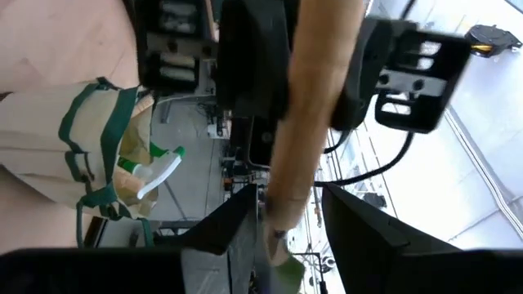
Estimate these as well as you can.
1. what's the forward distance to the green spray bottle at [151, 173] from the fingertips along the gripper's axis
24 cm
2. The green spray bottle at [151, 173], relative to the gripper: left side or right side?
Left
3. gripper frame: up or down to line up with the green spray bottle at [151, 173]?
Down
